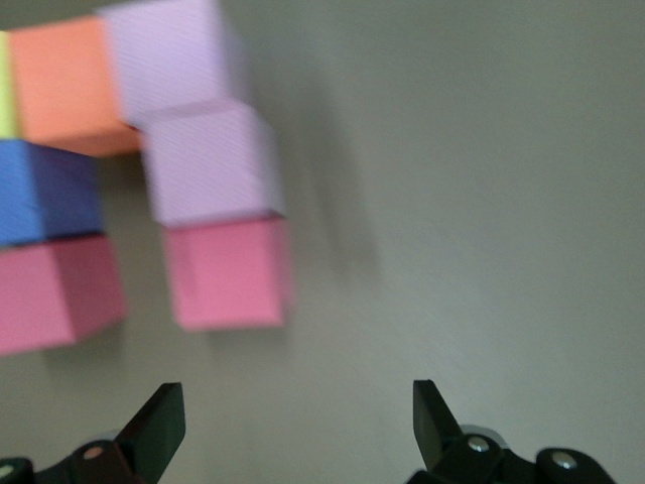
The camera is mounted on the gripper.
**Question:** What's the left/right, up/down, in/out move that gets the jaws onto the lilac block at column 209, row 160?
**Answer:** Go 5.0cm to the left, 9.8cm up and 5.5cm forward.

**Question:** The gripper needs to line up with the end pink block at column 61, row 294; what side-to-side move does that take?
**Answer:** 14.9cm to the left or so.

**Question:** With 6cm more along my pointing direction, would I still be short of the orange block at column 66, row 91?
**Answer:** Yes.

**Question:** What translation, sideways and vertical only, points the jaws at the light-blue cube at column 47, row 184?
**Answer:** 16.3cm to the left and 8.7cm up, then it's aligned.

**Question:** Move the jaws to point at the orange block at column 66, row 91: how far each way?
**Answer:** 13.6cm to the left and 13.9cm up, roughly.

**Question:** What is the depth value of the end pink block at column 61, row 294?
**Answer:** I'd say 23.7cm.

